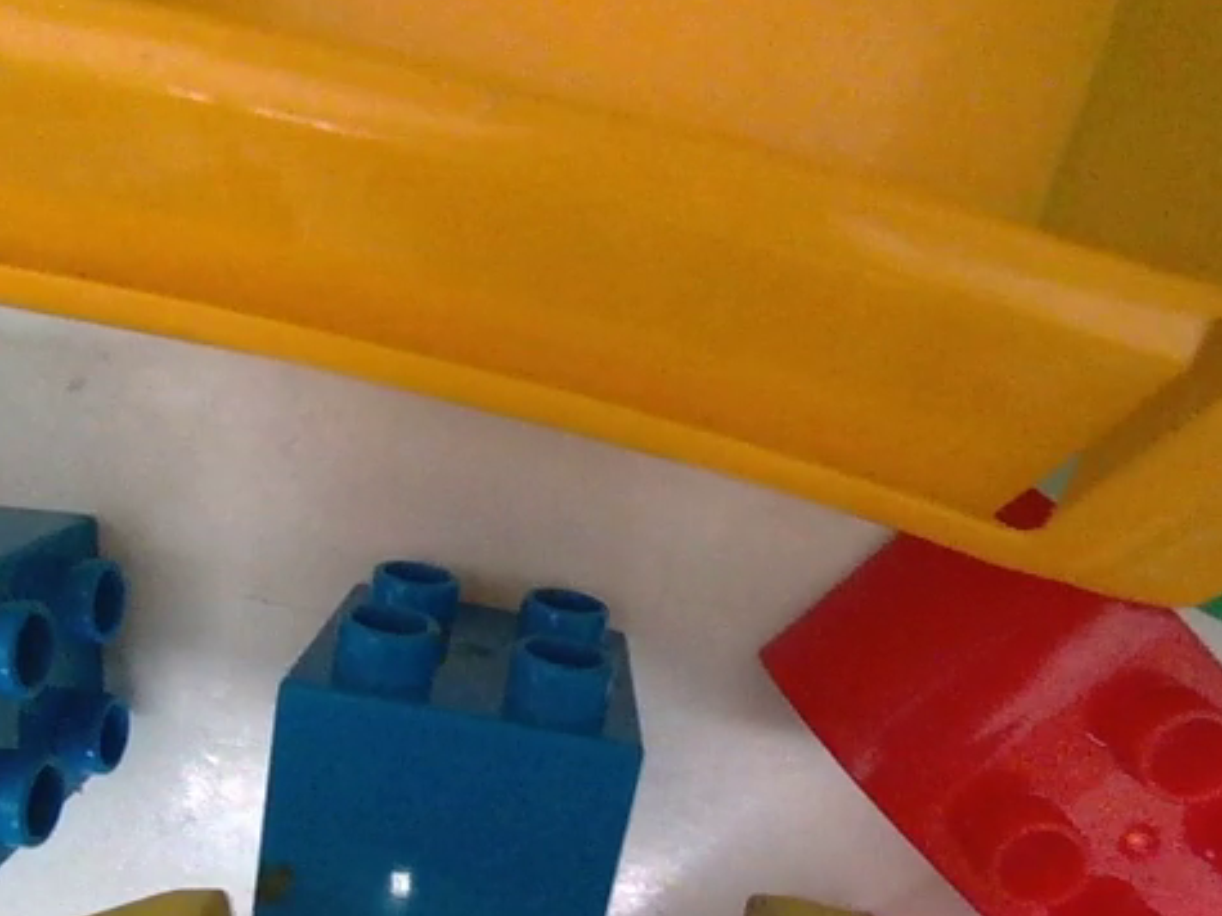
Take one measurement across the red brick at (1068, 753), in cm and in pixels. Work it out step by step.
Physical span: about 3.1 cm
Endpoints: (939, 871), (1194, 639)
Apparent span = sqrt((1194 - 939)^2 + (871 - 639)^2) = 345 px
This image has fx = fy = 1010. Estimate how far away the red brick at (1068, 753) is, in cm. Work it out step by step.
Distance from the camera = focal length * physical span / apparent span = 1010 * 3.1 / 345 = 9.1 cm
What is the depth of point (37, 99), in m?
0.061
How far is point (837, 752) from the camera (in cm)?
10.2
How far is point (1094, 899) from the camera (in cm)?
9.6
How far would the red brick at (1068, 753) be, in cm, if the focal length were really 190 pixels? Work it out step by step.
Distance from the camera = focal length * physical span / apparent span = 190 * 3.1 / 345 = 1.7 cm
